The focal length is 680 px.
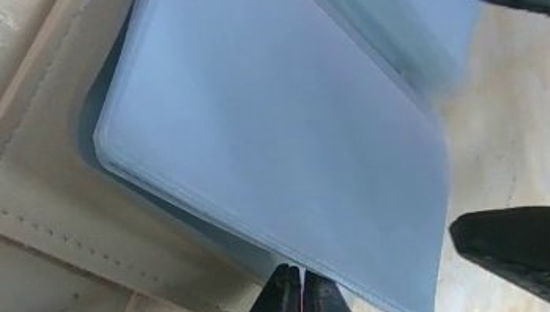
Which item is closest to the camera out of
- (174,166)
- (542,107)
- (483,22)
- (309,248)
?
(174,166)

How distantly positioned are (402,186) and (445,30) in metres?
0.048

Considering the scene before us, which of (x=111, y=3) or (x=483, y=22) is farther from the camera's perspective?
(x=483, y=22)

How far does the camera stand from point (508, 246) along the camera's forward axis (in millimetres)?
173

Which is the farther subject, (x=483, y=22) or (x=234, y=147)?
(x=483, y=22)

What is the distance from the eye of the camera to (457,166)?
210mm

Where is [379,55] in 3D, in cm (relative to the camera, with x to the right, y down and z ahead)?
(2.3, -2.2, 15.3)

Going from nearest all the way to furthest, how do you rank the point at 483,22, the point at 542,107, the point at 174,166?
the point at 174,166 < the point at 483,22 < the point at 542,107

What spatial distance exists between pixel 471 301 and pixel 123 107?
16.0cm

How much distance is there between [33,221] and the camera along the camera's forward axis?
0.397 ft

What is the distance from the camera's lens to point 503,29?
0.716 feet

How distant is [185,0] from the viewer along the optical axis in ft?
0.377

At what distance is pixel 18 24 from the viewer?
11.6cm

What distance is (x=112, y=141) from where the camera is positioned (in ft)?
0.343

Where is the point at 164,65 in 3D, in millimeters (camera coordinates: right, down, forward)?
(-18, -14, 111)

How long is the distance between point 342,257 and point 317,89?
0.035 m

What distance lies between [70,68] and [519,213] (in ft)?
0.401

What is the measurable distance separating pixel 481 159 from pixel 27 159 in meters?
0.148

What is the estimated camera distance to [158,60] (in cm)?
11.0

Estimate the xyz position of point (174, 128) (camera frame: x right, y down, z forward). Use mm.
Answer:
(-16, -4, 112)

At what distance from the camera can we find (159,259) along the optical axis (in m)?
0.139

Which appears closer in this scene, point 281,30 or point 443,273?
point 281,30
